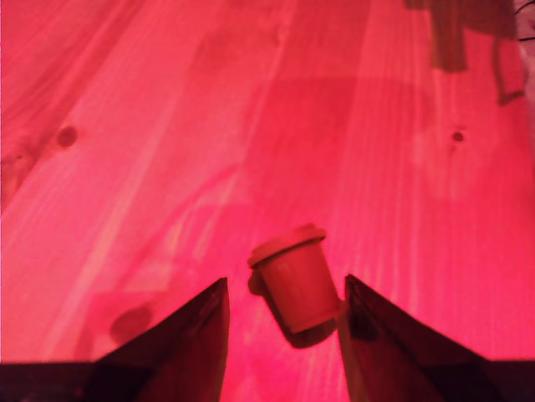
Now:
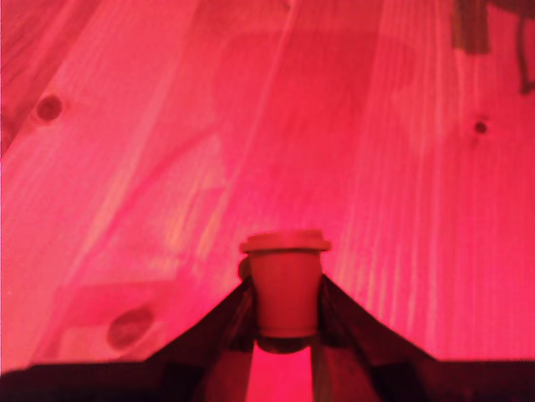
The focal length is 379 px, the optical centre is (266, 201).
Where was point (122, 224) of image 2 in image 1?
[126, 233]
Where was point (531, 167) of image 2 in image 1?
[508, 171]
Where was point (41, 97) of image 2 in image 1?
[60, 128]
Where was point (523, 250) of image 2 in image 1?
[503, 247]
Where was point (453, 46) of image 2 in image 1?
[431, 66]
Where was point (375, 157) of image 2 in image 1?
[358, 167]
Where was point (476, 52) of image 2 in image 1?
[453, 70]
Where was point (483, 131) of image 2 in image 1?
[460, 139]
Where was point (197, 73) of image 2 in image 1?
[196, 102]
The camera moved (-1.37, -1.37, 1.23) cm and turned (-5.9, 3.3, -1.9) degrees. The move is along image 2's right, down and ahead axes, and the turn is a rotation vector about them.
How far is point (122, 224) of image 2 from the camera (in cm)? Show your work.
Same point in image 1: (126, 233)
Lens distortion: small
Corrected for the turn = (126, 233) rotated by (5.9, -3.3, 1.9) degrees = (101, 189)
Shift in y = 189 − 224 = -35 px
Pixels from centre = 189 − 201 = -12 px
Depth = (focal length × move down − pixels from centre × move ahead) / shift = (379 × (-1.37) − (-12) × 1.23) / (-35) = (-519.23 − (-14.76)) / (-35) = -504.47 / (-35) = 14.4 cm
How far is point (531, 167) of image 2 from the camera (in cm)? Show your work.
Same point in image 1: (508, 171)
Lens distortion: small
Corrected for the turn = (508, 171) rotated by (5.9, -3.3, 1.9) degrees = (482, 141)
Shift in x = 482 − 531 = -49 px
Pixels from centre = 482 − 266 = 216 px
Depth = (focal length × move right − pixels from centre × move ahead) / shift = (379 × (-1.37) − 216 × 1.23) / (-49) = (-519.23 − 265.68) / (-49) = -784.91 / (-49) = 16.0 cm
